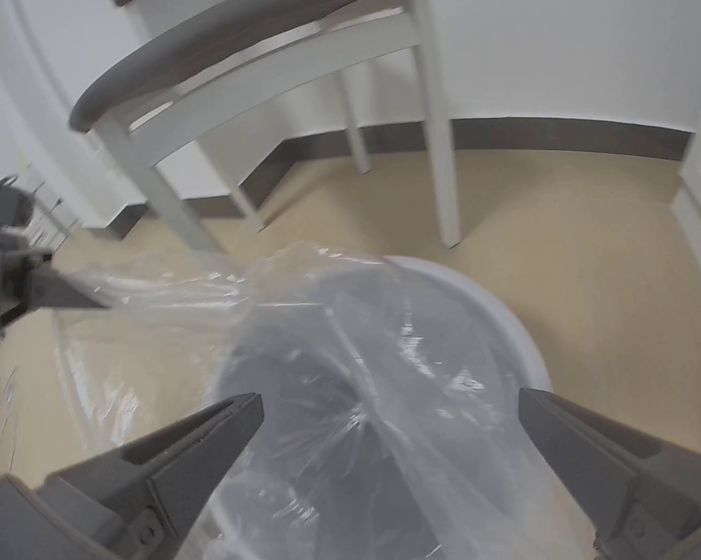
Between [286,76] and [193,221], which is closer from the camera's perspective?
[286,76]

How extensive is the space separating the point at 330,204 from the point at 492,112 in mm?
477

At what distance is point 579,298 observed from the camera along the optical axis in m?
0.354

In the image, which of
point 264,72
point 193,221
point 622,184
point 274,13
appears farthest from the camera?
point 622,184

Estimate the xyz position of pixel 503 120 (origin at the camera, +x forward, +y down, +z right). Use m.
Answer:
(0.565, -0.398, 0.377)

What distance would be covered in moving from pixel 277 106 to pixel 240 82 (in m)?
0.662

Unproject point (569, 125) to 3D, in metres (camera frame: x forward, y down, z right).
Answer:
(0.495, -0.377, 0.534)

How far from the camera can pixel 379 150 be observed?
771mm

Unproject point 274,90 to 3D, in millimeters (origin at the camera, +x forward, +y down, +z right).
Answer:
(225, -174, -76)

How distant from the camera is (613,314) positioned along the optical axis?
31.6 cm

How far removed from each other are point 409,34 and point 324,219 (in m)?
0.472

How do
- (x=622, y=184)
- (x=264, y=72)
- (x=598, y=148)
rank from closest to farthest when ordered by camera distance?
(x=264, y=72), (x=622, y=184), (x=598, y=148)

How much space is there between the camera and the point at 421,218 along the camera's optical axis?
0.568 m

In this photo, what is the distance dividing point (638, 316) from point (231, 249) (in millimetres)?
888

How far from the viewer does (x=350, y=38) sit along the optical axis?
0.217 metres

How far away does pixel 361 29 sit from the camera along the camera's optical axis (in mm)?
216

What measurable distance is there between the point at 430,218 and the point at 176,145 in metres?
0.473

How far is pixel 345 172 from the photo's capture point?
0.772 m

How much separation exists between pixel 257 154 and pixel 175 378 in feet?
2.056

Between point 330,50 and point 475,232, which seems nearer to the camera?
point 330,50

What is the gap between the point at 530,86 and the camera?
472 millimetres

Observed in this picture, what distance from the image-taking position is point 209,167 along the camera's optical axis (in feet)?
2.236

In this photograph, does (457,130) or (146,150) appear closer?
(146,150)
